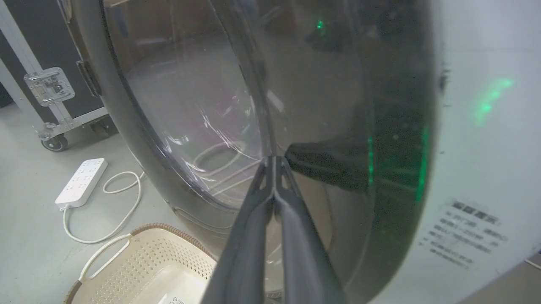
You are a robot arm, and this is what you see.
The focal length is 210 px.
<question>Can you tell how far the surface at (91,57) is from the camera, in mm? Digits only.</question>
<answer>301</answer>
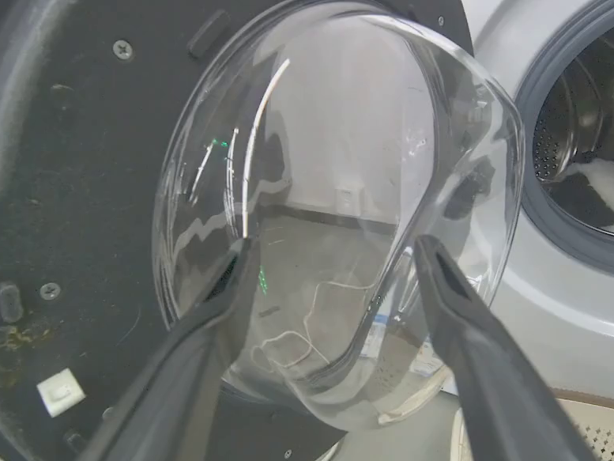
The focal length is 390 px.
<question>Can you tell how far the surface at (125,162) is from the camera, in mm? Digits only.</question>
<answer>185</answer>
